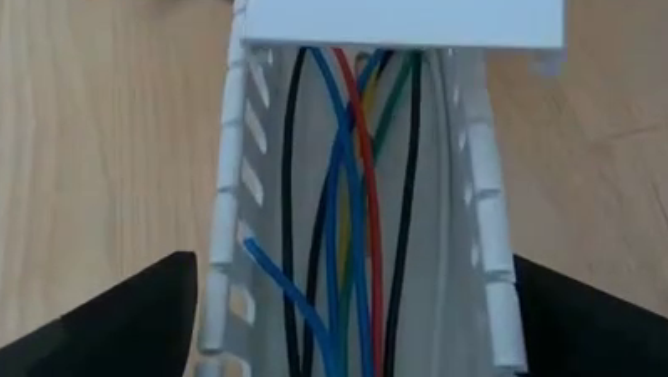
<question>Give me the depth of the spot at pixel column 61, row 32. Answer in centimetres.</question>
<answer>approx. 18.2 centimeters</answer>
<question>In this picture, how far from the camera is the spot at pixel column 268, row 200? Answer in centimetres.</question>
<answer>approx. 14.0 centimeters</answer>
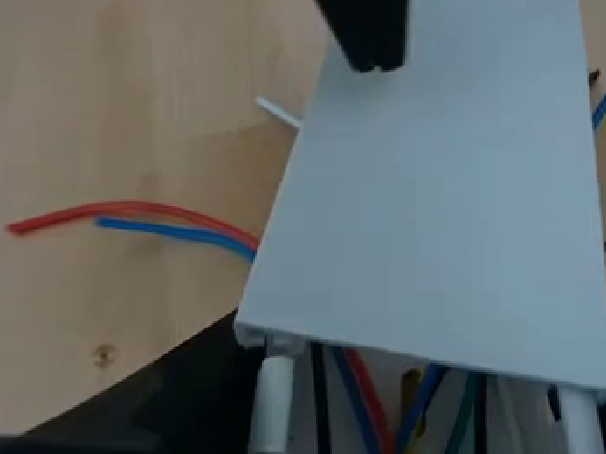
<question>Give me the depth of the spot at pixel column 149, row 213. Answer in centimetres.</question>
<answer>approx. 15.5 centimeters</answer>
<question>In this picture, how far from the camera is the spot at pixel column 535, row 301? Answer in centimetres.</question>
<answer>approx. 7.3 centimeters</answer>
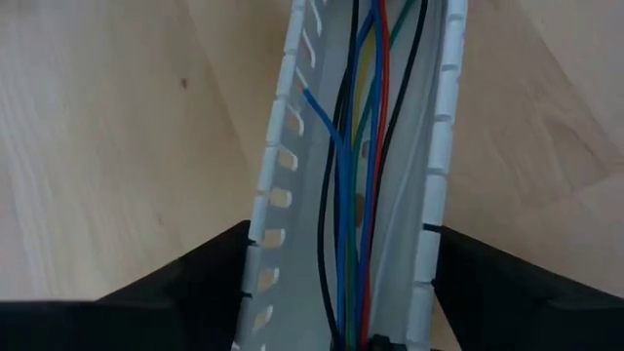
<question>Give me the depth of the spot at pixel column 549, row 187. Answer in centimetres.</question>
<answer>approx. 11.5 centimeters</answer>
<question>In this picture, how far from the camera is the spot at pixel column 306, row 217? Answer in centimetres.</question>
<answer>approx. 12.7 centimeters</answer>
